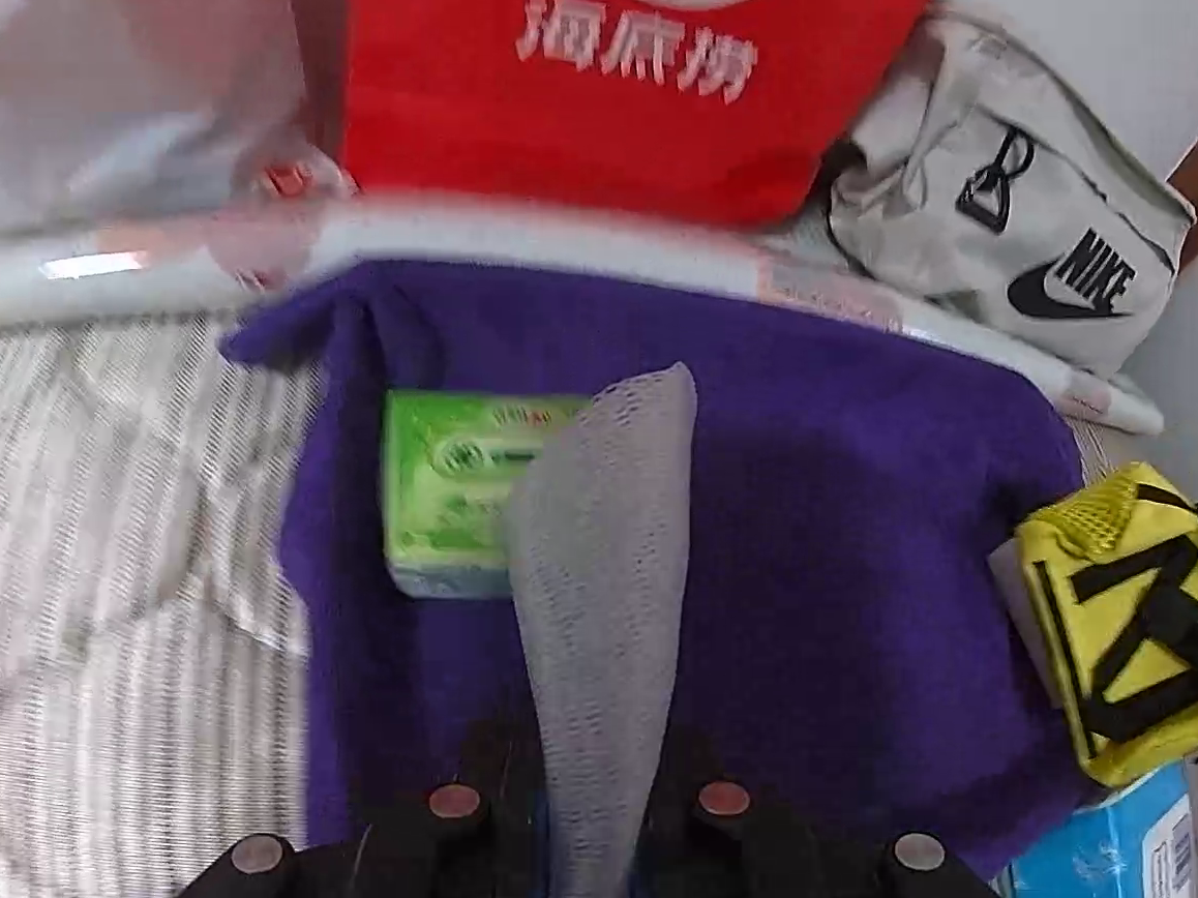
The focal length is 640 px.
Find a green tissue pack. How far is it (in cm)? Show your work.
Pixel: (457, 453)
Edge pixels: (477, 598), (486, 395)
Size in pixels = sqrt((486 - 477)**2 + (598 - 395)**2) = 203 px
Actual size ~ 5.7 cm
Distance = focal length * actual size / size in pixels = 640 * 5.7 / 203 = 18.0 cm
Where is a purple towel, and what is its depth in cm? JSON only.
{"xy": [854, 667], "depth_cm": 20.3}
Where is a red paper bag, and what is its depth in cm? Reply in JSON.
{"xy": [635, 4], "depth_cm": 18.2}
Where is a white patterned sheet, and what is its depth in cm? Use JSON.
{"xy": [89, 476], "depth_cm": 16.1}
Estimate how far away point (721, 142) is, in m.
0.25
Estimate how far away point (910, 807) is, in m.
0.18
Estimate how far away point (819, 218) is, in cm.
33.9
